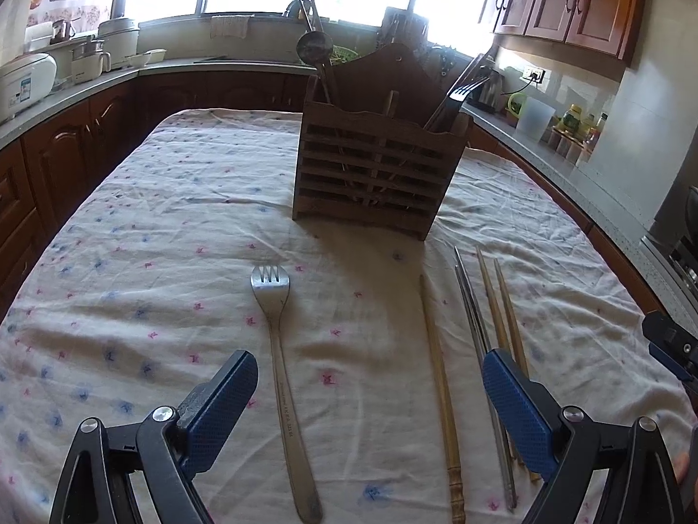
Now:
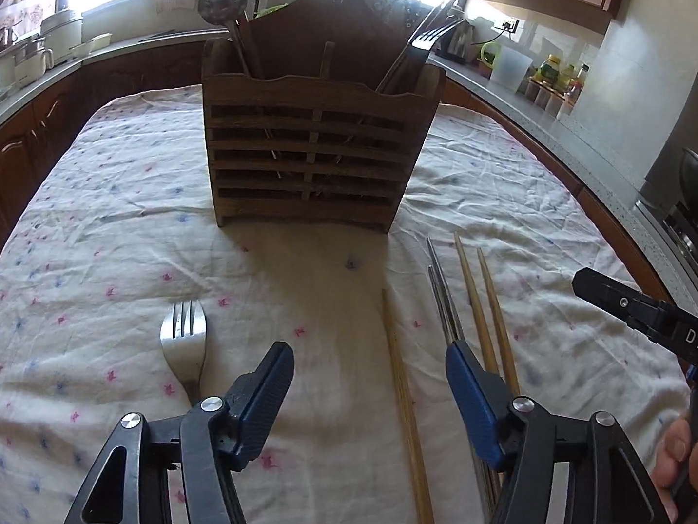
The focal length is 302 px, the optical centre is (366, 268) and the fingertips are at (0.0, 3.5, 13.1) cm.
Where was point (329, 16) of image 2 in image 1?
[392, 70]
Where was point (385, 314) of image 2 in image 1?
[422, 291]
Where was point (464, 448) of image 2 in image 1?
[481, 395]
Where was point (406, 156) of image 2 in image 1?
[443, 179]
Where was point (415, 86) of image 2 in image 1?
[451, 127]
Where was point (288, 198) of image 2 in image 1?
[351, 202]
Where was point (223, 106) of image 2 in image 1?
[316, 126]
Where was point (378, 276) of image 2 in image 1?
[417, 266]
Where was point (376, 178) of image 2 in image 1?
[420, 194]
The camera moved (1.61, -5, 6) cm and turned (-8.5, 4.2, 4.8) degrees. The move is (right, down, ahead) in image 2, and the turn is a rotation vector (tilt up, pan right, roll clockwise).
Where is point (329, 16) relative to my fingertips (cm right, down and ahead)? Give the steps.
In image 1: (392, 70)
Lens distortion: too large to triangulate
Depth: about 15.6 cm
Right of the camera: about -2.6 cm
Down from the camera: about -17.8 cm
From the fingertips = (right, down, depth) - fingertips = (-2.6, -17.8, 15.6) - (0.0, 3.5, 13.1) = (-2.6, -21.3, 2.5) cm
Between the fingers? no
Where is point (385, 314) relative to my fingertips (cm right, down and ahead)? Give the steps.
In image 1: (422, 291)
Lens distortion: small
With the camera's turn undone = (422, 291) rotated by (8.5, -4.2, -4.8) degrees = (399, 242)
Shift in y = 242 - 314 = -72 px
Pixels from centre = 242 - 268 = -26 px
Depth = (focal length * move down - pixels from centre * move ahead) / shift = (302 * (-5) - (-26) * 6) / (-72) = (-1510 - (-156)) / (-72) = -1354 / (-72) = 18.8 cm
Right of the camera = (x - centre x) * depth / focal length = (385 - 366) * 18.8 / 302 = 1.2 cm
Down from the camera = (y - centre y) * depth / focal length = (314 - 268) * 18.8 / 302 = 2.9 cm
From the fingertips = (right, down, depth) - fingertips = (1.2, 2.9, 18.8) - (0.0, 3.5, 13.1) = (1.2, -0.6, 5.7) cm
Between the fingers? no
